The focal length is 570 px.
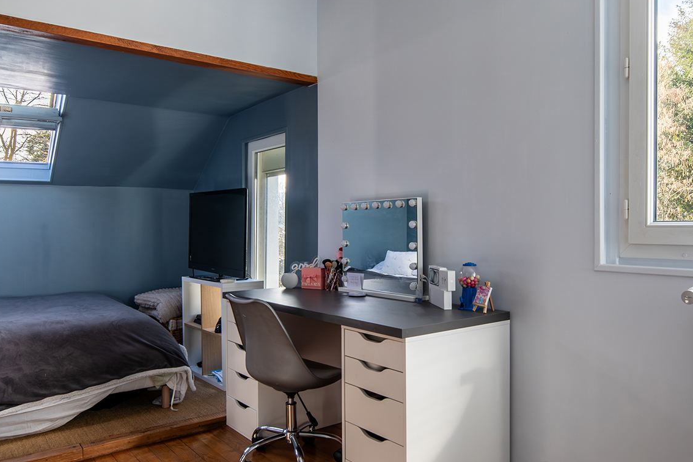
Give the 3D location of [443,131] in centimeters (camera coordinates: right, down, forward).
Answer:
(47, -48, 278)

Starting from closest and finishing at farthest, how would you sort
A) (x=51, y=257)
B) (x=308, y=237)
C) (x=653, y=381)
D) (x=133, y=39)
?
(x=653, y=381) → (x=133, y=39) → (x=308, y=237) → (x=51, y=257)

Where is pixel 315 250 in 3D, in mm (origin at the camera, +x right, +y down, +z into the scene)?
(-206, 131, 3773)

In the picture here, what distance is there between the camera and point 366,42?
10.8 feet

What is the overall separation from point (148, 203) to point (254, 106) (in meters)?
1.78

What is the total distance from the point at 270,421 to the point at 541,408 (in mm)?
1421

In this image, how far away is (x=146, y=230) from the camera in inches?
224

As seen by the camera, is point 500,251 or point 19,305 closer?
point 500,251

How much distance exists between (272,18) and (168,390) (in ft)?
7.83

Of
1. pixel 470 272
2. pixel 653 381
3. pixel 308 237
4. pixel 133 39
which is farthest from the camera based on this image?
pixel 308 237

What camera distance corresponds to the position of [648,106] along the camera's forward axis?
2031 millimetres

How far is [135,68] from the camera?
380cm

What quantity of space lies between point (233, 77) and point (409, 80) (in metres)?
1.40

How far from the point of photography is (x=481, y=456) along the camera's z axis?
7.61ft

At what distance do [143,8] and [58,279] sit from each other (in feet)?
10.3

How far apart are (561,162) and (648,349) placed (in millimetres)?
770

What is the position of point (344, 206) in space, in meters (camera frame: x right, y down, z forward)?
(-0.01, -0.14, 3.37)

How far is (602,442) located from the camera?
2130 millimetres

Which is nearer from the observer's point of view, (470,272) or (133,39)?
(470,272)

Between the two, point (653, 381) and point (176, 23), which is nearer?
point (653, 381)

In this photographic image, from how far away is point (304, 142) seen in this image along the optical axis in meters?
3.90

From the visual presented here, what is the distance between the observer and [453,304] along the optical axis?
8.40ft

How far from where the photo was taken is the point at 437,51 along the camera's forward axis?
2.83 meters
